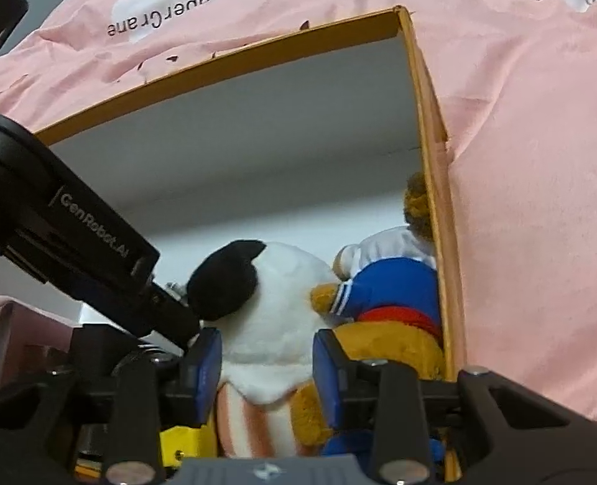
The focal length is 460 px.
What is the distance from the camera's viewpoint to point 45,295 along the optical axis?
32.4 cm

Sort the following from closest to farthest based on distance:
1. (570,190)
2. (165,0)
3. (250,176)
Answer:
(570,190), (250,176), (165,0)

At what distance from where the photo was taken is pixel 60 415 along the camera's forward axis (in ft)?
0.226

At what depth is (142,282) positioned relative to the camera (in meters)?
0.178

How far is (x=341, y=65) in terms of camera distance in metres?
0.241

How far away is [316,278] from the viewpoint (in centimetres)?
21.5

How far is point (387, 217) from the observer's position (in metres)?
0.284

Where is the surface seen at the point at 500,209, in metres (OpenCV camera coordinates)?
(0.113, -0.018, 0.242)

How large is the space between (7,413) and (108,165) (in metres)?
0.296

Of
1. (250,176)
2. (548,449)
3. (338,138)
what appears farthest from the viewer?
(250,176)

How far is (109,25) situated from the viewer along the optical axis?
58.1 centimetres

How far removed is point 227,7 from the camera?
1.651 feet

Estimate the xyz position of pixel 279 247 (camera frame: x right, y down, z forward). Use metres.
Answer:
(-0.009, 0.002, 0.221)

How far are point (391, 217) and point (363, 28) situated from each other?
0.115 m

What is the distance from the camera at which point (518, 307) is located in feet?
0.704

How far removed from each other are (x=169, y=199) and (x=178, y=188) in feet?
0.061

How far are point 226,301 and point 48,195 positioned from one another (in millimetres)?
86

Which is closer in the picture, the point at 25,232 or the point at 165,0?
the point at 25,232

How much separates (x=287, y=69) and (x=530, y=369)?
202mm

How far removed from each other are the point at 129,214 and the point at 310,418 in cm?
27.3

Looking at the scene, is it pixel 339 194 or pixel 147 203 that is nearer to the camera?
pixel 339 194

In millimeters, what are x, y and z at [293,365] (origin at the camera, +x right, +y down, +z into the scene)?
(-2, 52, 192)

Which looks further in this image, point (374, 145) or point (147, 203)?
point (147, 203)
